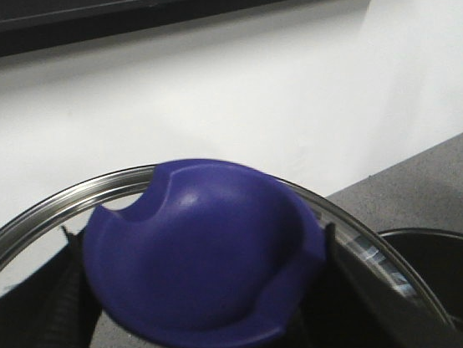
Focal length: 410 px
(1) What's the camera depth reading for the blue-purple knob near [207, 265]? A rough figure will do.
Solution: 4 in
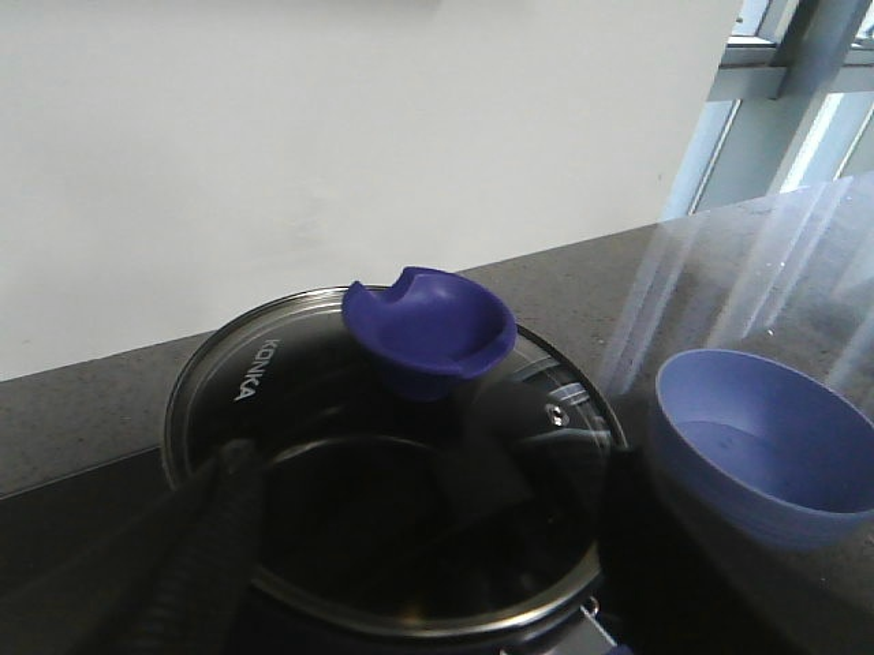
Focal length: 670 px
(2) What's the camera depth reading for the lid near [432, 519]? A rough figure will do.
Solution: 8 in
